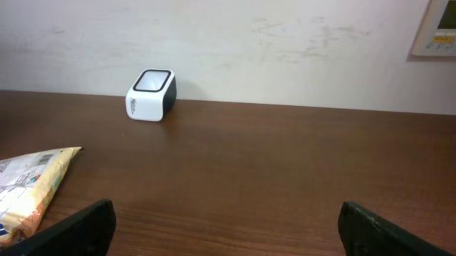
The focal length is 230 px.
check: width of the scanner at (151, 94) < 200 mm? yes
From where this photo was taken, how far away is the scanner at (151, 94)? 515 mm
